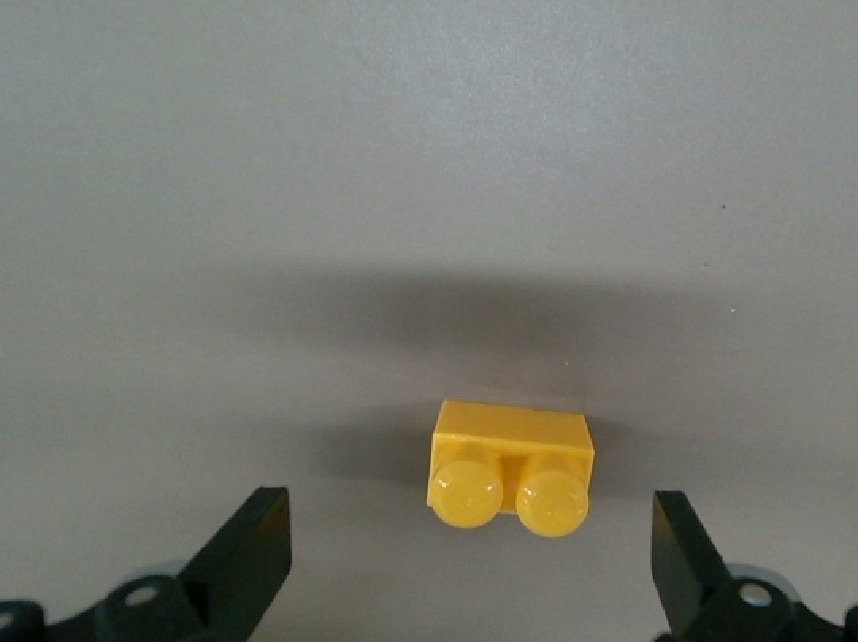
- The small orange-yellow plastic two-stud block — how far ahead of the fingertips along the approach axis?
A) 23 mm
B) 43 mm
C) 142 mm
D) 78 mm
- D) 78 mm
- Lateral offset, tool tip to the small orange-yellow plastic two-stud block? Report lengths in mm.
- Right 6 mm.
